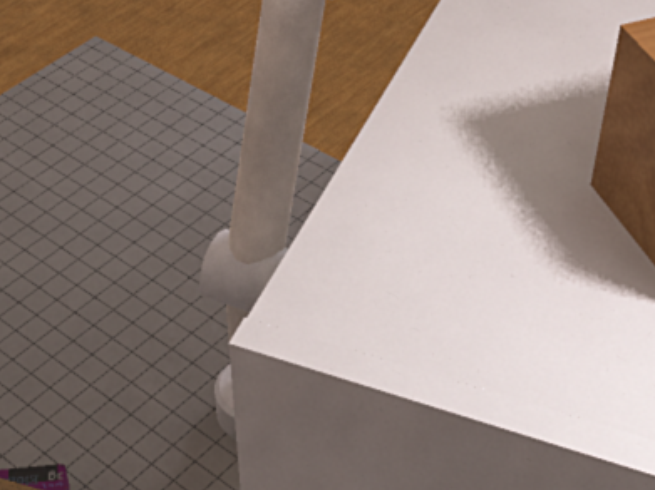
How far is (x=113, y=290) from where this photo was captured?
1.102 metres

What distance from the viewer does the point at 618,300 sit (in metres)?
0.386

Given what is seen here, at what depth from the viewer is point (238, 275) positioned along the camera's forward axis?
87.2cm

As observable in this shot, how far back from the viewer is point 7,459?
38.09 inches

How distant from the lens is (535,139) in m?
0.441

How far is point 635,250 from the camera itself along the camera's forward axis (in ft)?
1.318

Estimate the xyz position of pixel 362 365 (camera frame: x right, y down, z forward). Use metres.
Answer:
(0.010, 0.035, 0.366)

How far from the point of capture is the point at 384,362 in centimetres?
36.7

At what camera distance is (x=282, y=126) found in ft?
2.738

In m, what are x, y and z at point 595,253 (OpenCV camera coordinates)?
(0.082, 0.003, 0.401)

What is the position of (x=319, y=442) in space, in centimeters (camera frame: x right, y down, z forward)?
(-0.3, 6.0, 38.7)

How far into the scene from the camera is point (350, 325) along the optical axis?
14.90 inches
